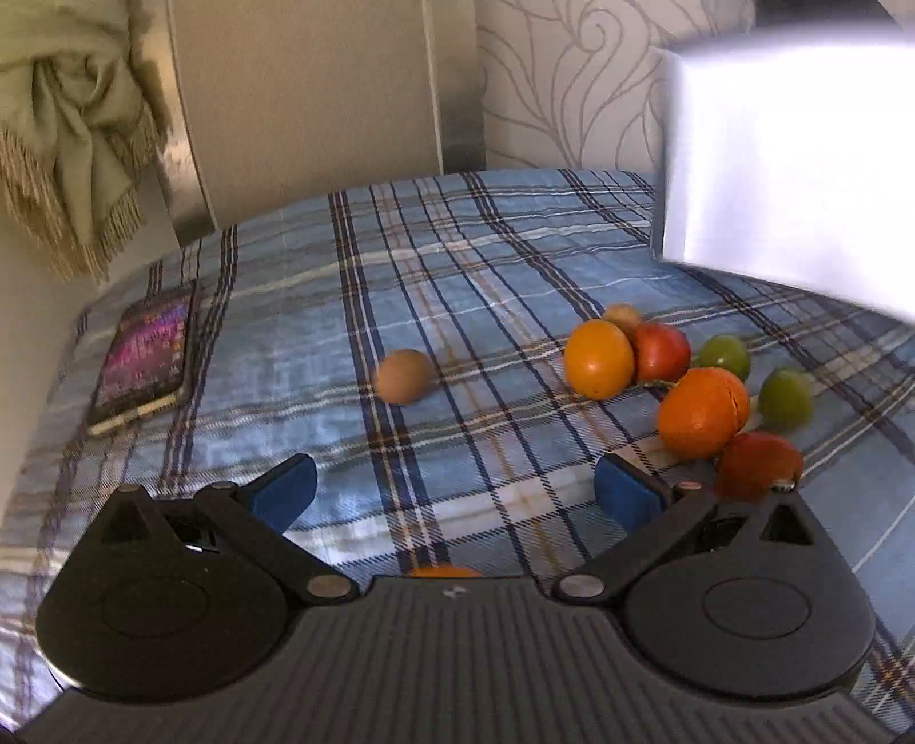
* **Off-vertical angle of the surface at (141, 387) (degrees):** 89
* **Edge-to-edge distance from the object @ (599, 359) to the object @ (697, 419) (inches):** 0.9
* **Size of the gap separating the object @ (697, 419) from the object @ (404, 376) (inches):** 3.8
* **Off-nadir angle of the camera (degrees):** 49
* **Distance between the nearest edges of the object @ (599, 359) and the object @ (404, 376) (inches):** 2.2
